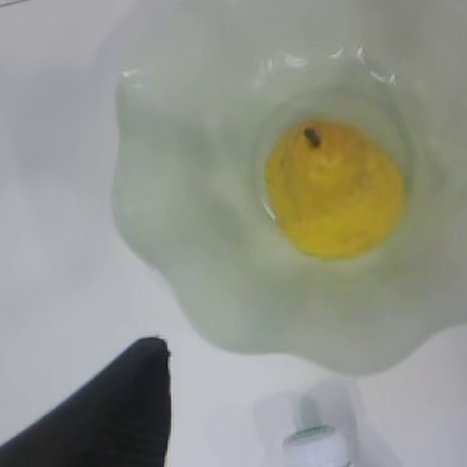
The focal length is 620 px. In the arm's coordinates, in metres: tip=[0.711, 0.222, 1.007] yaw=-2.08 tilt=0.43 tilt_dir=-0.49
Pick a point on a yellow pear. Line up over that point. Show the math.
Yellow pear: pixel (335, 187)
Spot straight below the gripper: (324, 300)
Offset right in the picture ~ 0.004 m
Offset up in the picture ~ 0.058 m
Picture right, in the arm's axes = (cos(yaw), sin(yaw)) = (cos(-2.08), sin(-2.08)) = (-0.487, -0.873)
Picture up, in the arm's axes = (-sin(yaw), cos(yaw)) = (0.873, -0.487)
Move = offset right * picture right + offset up * picture up = 0.004 * (-0.487, -0.873) + 0.058 * (0.873, -0.487) = (0.049, -0.032) m
Goal = tip + move = (0.711, 0.222) + (0.049, -0.032) = (0.760, 0.190) m
Distance to move = sqrt(0.049**2 + (-0.032)**2) = 0.059 m
Already lined up (within 0.02 m)? 0.059 >= 0.02, so no
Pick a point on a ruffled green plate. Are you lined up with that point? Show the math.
Ruffled green plate: pixel (190, 251)
Spot straight below the gripper: (324, 300)
Offset right in the picture ~ -0.075 m
Offset up in the picture ~ 0.026 m
Picture right, in the arm's axes = (cos(yaw), sin(yaw)) = (cos(-2.08), sin(-2.08)) = (-0.487, -0.873)
Picture up, in the arm's axes = (-sin(yaw), cos(yaw)) = (0.873, -0.487)
Move = offset right * picture right + offset up * picture up = -0.075 * (-0.487, -0.873) + 0.026 * (0.873, -0.487) = (0.059, 0.053) m
Goal = tip + move = (0.711, 0.222) + (0.059, 0.053) = (0.770, 0.275) m
Distance to move = sqrt(0.059**2 + 0.053**2) = 0.079 m
Lined up (within 0.02 m)? 0.079 >= 0.02, so no
